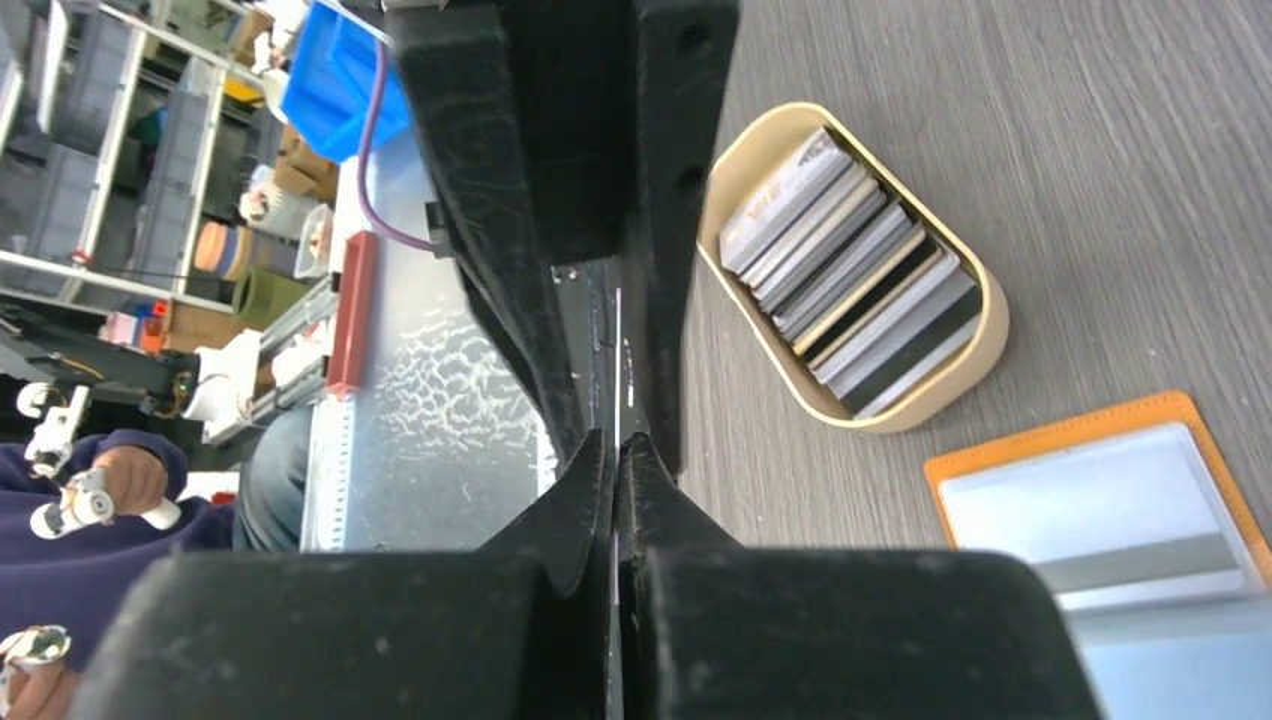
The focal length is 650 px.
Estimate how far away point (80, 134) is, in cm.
319.4
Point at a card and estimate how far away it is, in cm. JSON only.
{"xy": [819, 161], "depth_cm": 34.3}
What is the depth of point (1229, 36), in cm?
26.5
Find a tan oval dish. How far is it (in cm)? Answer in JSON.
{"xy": [792, 120], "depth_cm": 36.4}
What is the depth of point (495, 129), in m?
0.136
